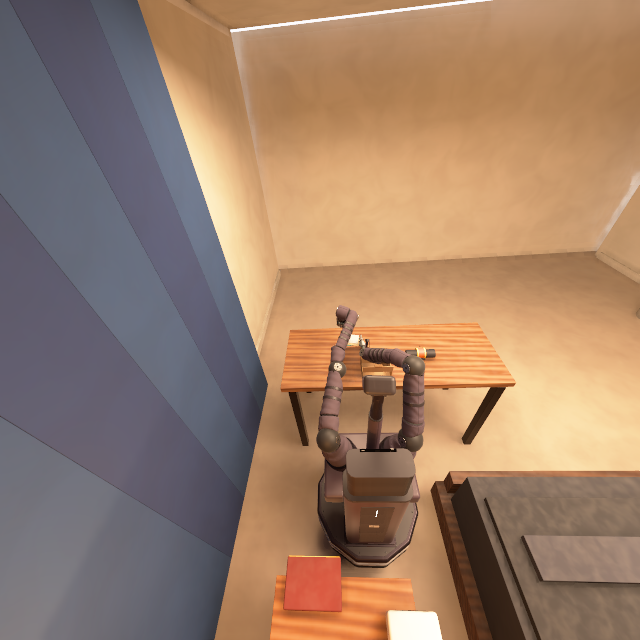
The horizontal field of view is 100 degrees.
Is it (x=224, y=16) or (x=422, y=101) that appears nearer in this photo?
(x=224, y=16)

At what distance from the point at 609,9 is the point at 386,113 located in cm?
212.6

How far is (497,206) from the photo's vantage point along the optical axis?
3681 millimetres

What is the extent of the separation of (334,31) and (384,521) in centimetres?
404.7

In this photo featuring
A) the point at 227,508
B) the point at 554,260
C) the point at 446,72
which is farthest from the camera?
the point at 554,260

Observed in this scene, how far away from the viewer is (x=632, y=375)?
7.848 feet

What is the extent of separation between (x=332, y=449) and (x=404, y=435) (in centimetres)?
33.9

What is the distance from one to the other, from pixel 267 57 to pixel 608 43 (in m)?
3.444

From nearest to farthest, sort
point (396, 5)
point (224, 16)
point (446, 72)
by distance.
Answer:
point (224, 16) < point (396, 5) < point (446, 72)

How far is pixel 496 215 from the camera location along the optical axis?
12.335 ft

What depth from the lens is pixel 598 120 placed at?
304.5 centimetres

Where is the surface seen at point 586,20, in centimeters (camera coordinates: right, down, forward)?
(257.4, -289.3, 255.7)

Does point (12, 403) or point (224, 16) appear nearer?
point (12, 403)

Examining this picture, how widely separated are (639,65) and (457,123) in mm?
1775

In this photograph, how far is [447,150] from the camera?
10.733 feet

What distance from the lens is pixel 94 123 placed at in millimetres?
800

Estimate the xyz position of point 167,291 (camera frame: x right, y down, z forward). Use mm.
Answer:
(-640, -120, 1111)

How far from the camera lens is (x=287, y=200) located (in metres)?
3.702

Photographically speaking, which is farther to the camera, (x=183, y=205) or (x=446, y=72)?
(x=446, y=72)

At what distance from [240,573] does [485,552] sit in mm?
1371

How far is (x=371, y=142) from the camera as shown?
3.239 metres

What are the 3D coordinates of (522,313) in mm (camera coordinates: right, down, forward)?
(2392, -77, 3126)

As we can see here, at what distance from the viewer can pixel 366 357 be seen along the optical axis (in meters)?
1.467
